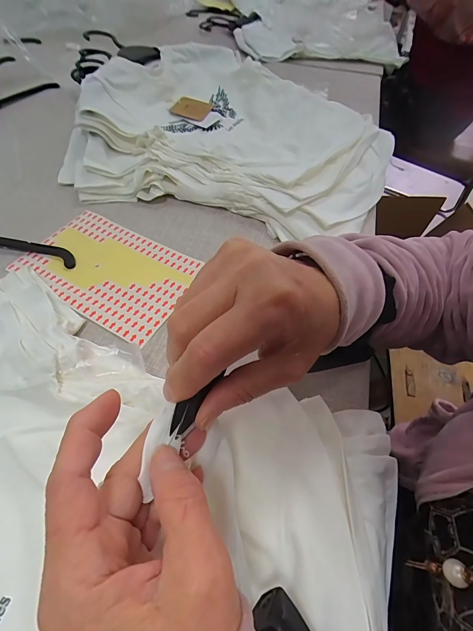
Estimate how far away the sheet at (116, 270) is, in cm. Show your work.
Edges: (46, 239), (171, 312)
Physical size: about 16.8 cm
Size in the image = sqrt((171 - 46)^2 + (312 - 239)^2) = 145 px
Focal length: about 310 px
Distance = focal length * physical size / size in the image = 310 * 16.8 / 145 = 35.9 cm
